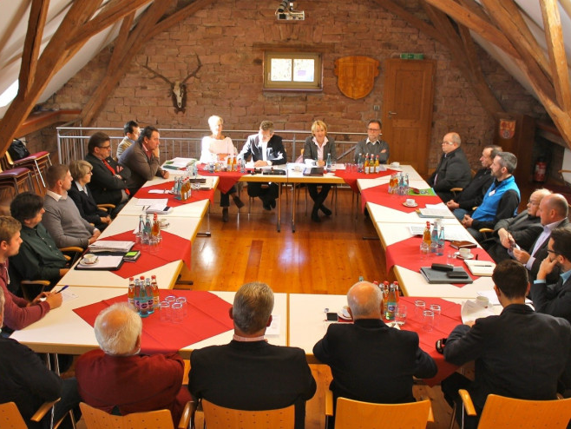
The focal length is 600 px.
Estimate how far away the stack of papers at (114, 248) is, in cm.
448.4
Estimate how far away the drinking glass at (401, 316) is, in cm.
353.3
